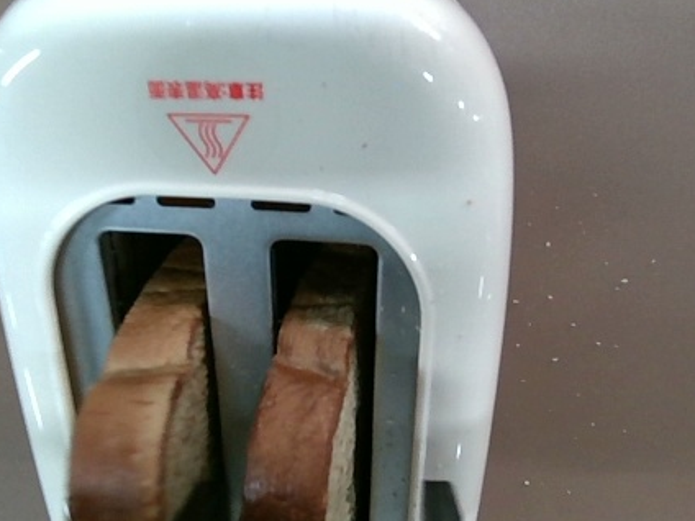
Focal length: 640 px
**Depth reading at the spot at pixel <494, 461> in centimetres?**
35.8 cm

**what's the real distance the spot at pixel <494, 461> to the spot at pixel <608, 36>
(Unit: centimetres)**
23.0 cm

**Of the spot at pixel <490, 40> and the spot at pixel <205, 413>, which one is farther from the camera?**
The spot at pixel <490, 40>

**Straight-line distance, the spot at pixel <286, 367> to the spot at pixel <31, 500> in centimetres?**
34.6 cm

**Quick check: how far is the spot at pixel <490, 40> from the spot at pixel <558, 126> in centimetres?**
4.9 cm

